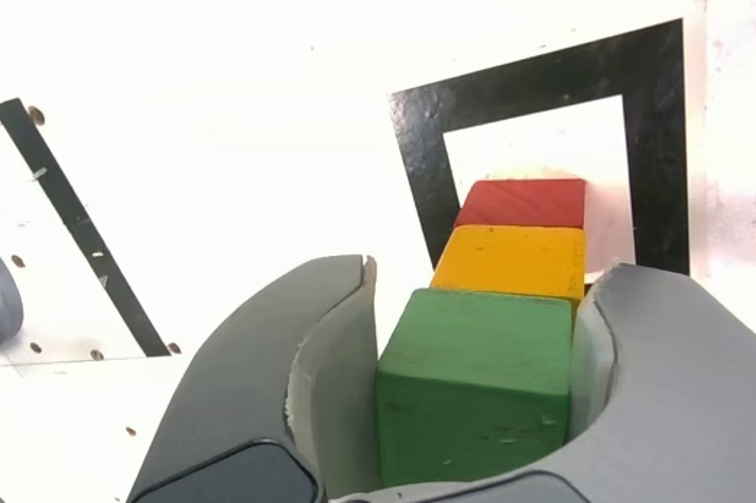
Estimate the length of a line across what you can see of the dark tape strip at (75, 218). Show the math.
Physical span ≈ 15.0 cm
Edge pixels: (5, 102), (160, 356)
Span in pixels = √((160 - 5)² + (356 - 102)²) = 298 px
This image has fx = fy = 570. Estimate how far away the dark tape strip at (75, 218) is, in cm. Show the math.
Depth = focal length · physical span / span in pixels = 570 · 15.0 / 298 = 28.7 cm
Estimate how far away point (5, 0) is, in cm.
23.3
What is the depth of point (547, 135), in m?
0.198
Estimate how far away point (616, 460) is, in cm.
6.2
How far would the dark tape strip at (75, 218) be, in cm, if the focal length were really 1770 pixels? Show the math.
Depth = focal length · physical span / span in pixels = 1770 · 15.0 / 298 = 89.1 cm
